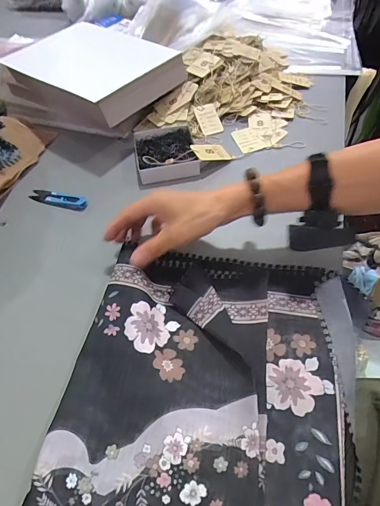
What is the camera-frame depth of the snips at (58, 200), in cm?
55.3
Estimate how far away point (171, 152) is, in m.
0.578
